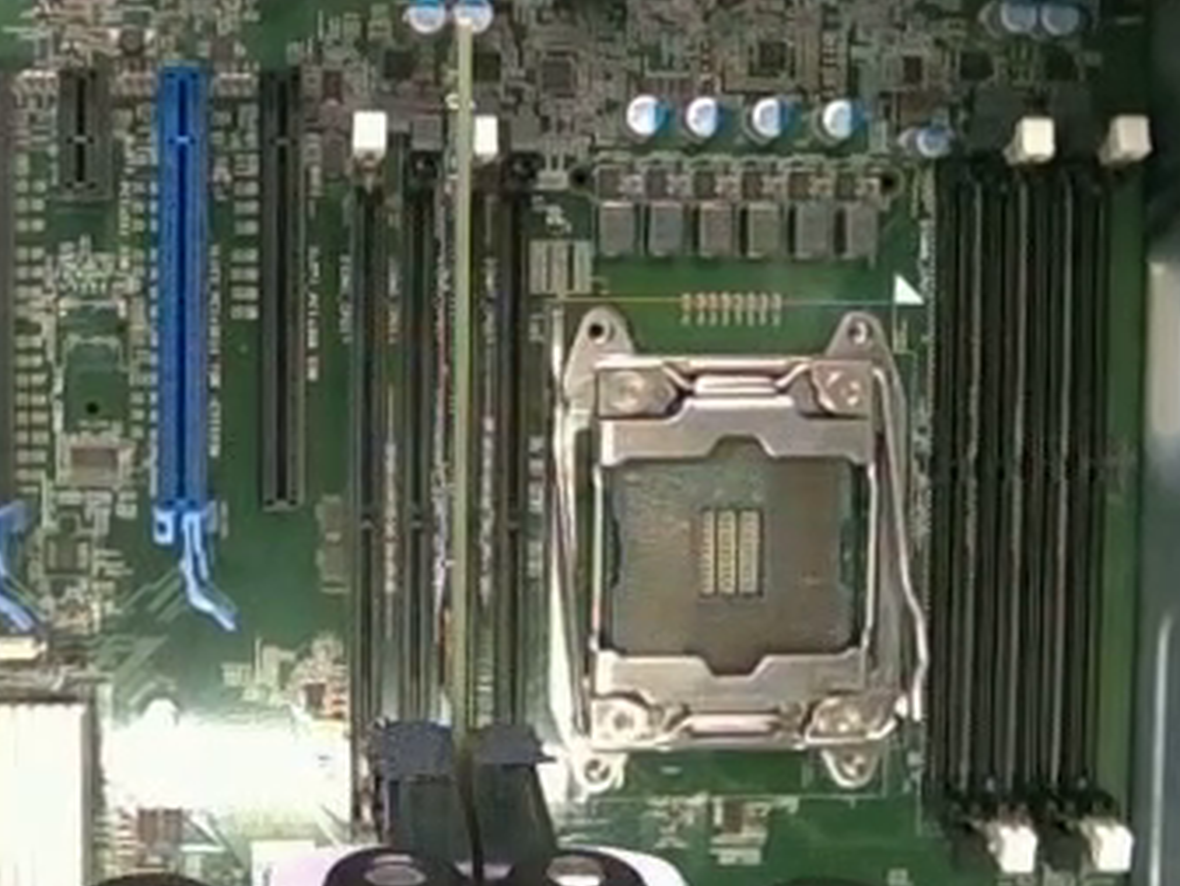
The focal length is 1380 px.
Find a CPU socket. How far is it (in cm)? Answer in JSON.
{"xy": [733, 583], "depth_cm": 29.7}
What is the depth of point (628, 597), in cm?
29.6
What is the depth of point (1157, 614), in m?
0.299
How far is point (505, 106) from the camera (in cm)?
29.5
